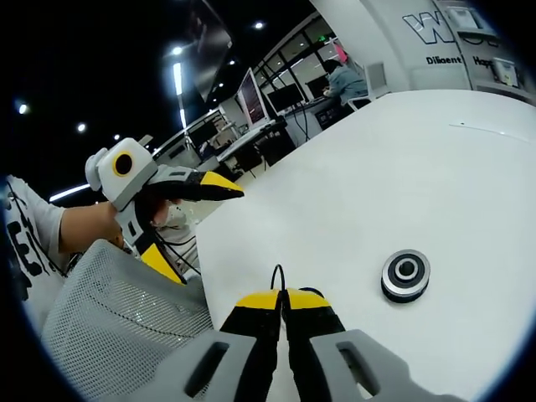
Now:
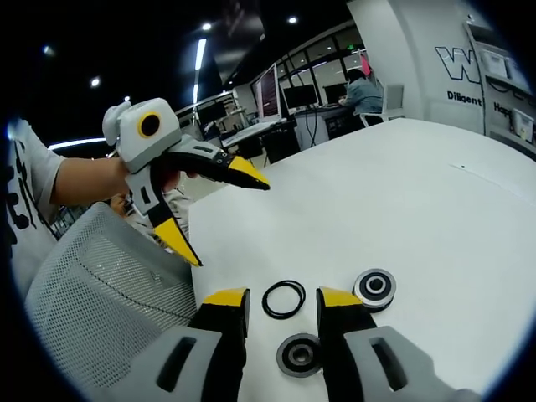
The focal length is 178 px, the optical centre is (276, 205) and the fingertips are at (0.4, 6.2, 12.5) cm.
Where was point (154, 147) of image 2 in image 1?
[133, 183]
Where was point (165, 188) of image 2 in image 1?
[154, 218]
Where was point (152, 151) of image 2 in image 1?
[133, 187]
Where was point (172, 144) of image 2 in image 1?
[149, 176]
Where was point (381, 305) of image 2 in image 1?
[417, 291]
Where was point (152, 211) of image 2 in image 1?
[138, 241]
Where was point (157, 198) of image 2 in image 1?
[141, 228]
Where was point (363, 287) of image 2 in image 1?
[393, 274]
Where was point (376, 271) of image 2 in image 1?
[404, 253]
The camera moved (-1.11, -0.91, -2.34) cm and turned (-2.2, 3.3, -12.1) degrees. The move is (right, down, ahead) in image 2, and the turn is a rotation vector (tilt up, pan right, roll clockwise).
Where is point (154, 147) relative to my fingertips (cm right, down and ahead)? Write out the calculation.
In image 1: (133, 183)
Lens distortion: too large to triangulate
Depth by eye ≈ 15.1 cm
Right of the camera ≈ -13.1 cm
Down from the camera ≈ -6.3 cm
From the fingertips = (right, down, depth) − fingertips = (-13.1, -6.3, 15.1) − (0.4, 6.2, 12.5) = (-13.5, -12.5, 2.6) cm
Would closing now pinch that exact spot? no
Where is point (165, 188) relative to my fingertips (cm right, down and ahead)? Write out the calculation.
In image 1: (154, 218)
Lens distortion: too large to triangulate
Depth by eye ≈ 20.3 cm
Right of the camera ≈ -14.8 cm
Down from the camera ≈ -2.3 cm
From the fingertips = (right, down, depth) − fingertips = (-14.8, -2.3, 20.3) − (0.4, 6.2, 12.5) = (-15.2, -8.5, 7.8) cm
Would closing now pinch that exact spot? no
